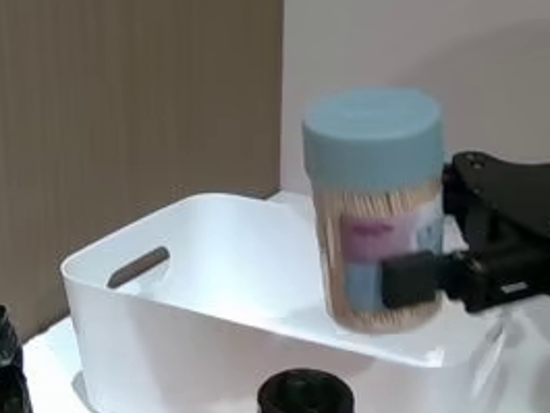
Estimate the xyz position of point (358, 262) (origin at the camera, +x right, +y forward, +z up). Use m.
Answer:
(0.030, 0.291, -0.020)

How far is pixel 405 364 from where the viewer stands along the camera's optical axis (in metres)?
0.477

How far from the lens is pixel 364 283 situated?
0.963 feet

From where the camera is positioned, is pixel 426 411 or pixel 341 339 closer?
pixel 426 411

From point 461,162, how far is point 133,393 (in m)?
0.334

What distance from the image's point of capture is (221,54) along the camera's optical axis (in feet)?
2.954

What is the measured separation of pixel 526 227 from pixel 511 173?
4.6cm

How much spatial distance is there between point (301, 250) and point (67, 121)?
0.223 m

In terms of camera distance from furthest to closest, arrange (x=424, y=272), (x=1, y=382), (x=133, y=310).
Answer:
(x=133, y=310) > (x=1, y=382) > (x=424, y=272)

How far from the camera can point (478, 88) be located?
910 mm

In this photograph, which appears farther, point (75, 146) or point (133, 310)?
point (75, 146)

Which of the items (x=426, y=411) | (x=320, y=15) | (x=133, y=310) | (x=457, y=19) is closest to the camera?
(x=426, y=411)

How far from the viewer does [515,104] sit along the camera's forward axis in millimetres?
894

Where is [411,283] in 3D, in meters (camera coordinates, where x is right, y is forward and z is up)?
(0.048, 0.286, -0.027)

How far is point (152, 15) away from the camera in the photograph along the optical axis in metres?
0.791

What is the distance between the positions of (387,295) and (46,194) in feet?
1.587

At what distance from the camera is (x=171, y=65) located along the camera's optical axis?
2.725ft

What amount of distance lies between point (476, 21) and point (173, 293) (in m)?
0.449

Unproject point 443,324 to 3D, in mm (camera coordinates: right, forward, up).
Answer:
(142, 684, -100)

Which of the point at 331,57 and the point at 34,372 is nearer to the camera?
the point at 34,372

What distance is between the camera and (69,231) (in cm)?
75.1

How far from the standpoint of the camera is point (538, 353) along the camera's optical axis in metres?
0.702

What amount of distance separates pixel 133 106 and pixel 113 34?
0.246 feet
